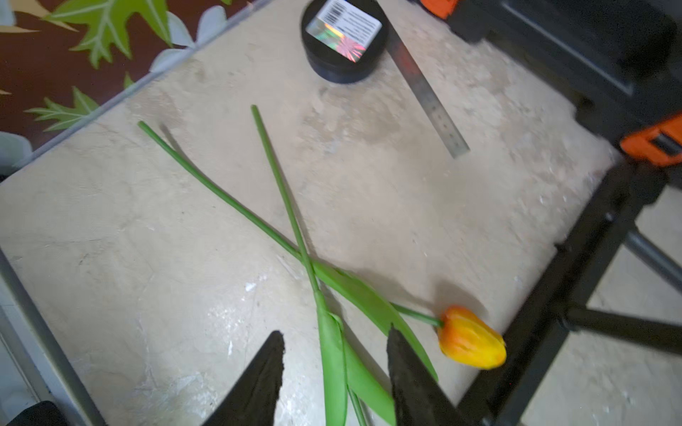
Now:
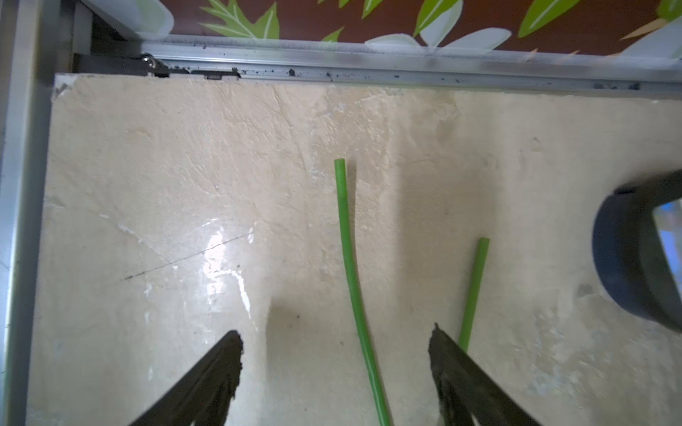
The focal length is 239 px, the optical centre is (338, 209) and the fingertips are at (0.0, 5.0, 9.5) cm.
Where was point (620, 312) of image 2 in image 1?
[348, 87]
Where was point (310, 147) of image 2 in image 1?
[134, 134]
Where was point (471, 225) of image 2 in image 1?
[243, 107]
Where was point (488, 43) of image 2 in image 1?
[218, 19]
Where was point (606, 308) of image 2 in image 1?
[340, 90]
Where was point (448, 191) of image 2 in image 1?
[221, 100]
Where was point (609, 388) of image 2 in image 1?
[366, 123]
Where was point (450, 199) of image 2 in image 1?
[225, 103]
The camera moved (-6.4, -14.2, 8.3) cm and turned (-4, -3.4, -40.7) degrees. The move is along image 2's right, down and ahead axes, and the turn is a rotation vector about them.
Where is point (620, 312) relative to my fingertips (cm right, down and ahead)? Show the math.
Same point in image 1: (348, 87)
Lens distortion: small, but non-square pixels can throw off triangulation
Depth by eye ≈ 13.6 cm
Right of the camera ≈ 16.0 cm
Down from the camera ≈ 5.5 cm
From the fingertips = (right, down, depth) - fingertips = (16.0, 5.5, 13.6) - (0.0, 5.0, 9.5) = (16.0, 0.5, 4.1) cm
Would closing now pinch that exact spot? no
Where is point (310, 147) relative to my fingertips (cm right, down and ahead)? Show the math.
Same point in image 1: (134, 134)
Lens distortion: small
Corrected for the turn = (134, 134) rotated by (4, 3.4, 40.7) degrees = (251, 8)
Disparity in y = 8 - 147 = -139 px
Pixels from centre = 8 - 209 = -201 px
Depth = (focal length * move down - pixels from centre * move ahead) / disparity = (239 * (-14.2) - (-201) * 8.3) / (-139) = (-3393.8 - (-1668.3)) / (-139) = -1725.5 / (-139) = 12.4 cm
Right of the camera ≈ -1.5 cm
Down from the camera ≈ -3.0 cm
From the fingertips = (right, down, depth) - fingertips = (-1.5, -3.0, 12.4) - (0.0, 5.0, 9.5) = (-1.5, -8.0, 2.9) cm
Would closing now pinch that exact spot? no
